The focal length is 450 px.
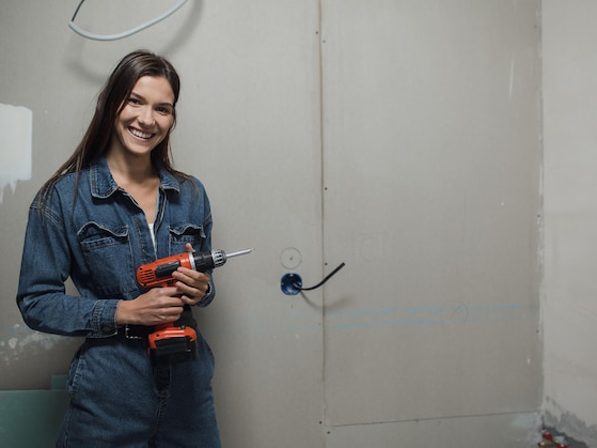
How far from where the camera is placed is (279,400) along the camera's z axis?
1620 mm

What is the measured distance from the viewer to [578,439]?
1.61 m

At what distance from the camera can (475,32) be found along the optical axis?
1688 mm

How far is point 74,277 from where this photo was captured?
3.76 feet

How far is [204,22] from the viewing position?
155cm

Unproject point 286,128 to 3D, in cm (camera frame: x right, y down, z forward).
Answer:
(-4, -33, 159)

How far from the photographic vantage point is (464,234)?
170 centimetres

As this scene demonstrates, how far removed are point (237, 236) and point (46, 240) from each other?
0.64 m

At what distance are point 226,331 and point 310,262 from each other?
0.38m

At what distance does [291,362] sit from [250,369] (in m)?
0.15

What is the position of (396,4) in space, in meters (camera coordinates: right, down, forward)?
(0.35, -0.79, 1.64)

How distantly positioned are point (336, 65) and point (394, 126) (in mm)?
299

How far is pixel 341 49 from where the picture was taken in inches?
63.4

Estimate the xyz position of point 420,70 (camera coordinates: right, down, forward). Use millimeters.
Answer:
(444, -560, 1658)

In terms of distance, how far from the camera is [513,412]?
1.74m

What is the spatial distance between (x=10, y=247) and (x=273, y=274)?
87 cm

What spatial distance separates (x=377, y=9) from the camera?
5.35ft

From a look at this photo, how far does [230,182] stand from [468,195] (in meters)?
0.88
